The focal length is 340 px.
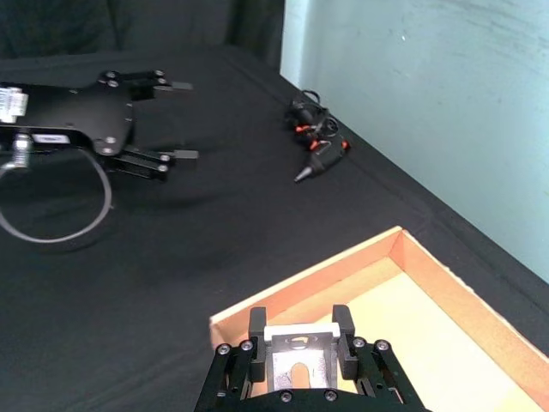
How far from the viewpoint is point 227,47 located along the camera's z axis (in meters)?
0.711

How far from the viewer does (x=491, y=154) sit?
2.040 feet

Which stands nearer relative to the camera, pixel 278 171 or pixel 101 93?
pixel 101 93

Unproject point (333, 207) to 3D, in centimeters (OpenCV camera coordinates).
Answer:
(7.0, 0.1, 39.7)

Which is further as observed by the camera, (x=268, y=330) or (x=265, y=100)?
(x=265, y=100)

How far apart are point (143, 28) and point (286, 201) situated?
1.866 ft

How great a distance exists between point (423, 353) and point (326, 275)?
0.102m

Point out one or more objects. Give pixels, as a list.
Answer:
- angle iron [299, 365]

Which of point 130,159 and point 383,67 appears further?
point 383,67

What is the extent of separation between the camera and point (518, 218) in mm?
614

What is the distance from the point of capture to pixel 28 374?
9.07 inches

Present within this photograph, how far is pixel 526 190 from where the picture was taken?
0.589 meters

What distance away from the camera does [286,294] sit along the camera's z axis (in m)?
0.276

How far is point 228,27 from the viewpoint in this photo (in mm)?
788

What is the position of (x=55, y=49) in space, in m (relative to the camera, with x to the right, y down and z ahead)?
(-0.432, -0.311, 0.661)

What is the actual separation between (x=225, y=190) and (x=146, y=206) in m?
0.088

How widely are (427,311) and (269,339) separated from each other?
22.5cm

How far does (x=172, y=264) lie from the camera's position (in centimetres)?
31.0
